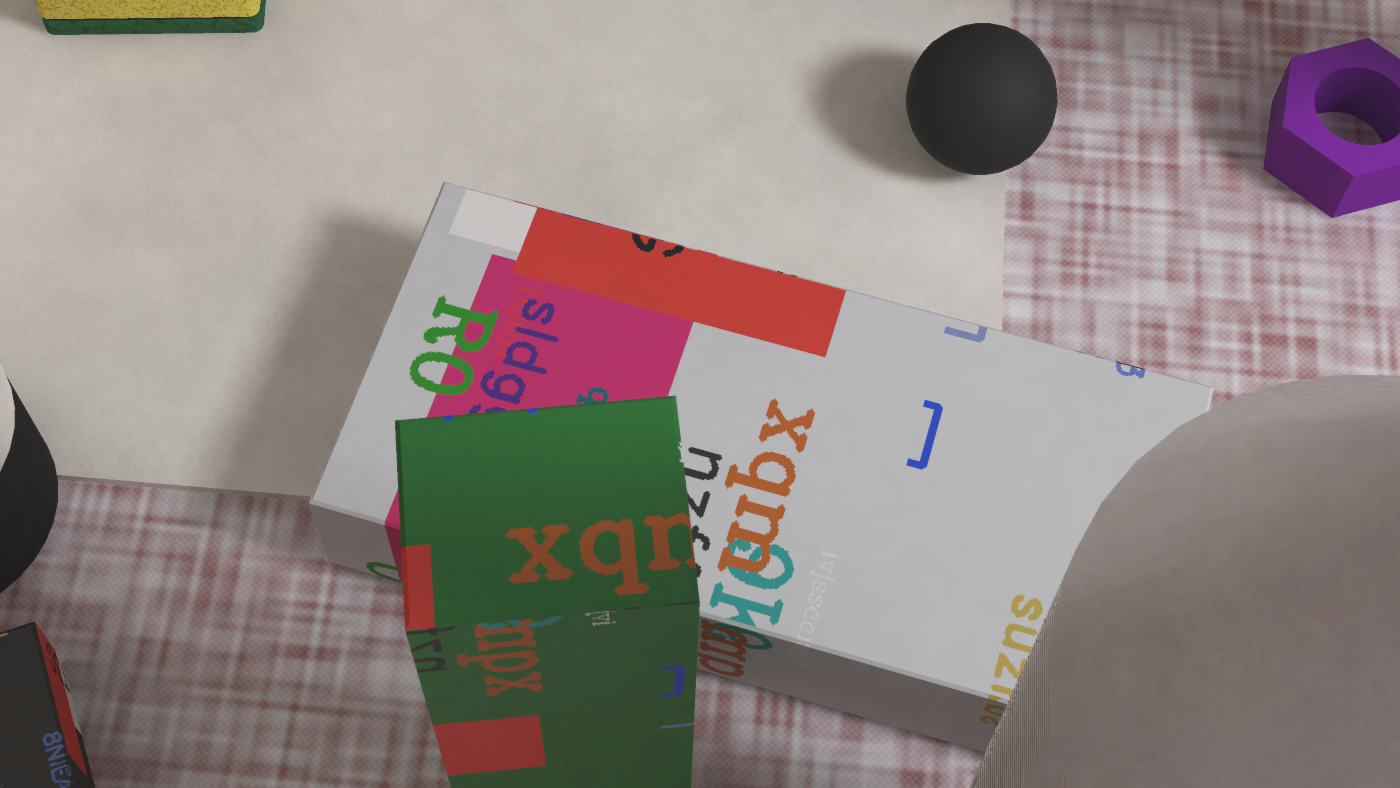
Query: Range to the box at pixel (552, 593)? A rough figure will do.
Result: 31 centimetres
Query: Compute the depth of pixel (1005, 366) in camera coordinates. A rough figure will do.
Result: 50 centimetres
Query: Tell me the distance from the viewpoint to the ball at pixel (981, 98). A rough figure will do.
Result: 53 centimetres
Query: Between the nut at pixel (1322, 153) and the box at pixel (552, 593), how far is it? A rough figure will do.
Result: 31 centimetres
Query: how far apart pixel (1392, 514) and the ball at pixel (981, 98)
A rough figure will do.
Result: 33 centimetres
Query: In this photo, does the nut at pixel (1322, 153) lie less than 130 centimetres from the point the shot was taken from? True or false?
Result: True
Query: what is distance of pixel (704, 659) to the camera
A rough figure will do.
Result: 49 centimetres
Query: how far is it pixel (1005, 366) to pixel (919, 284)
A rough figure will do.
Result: 6 centimetres
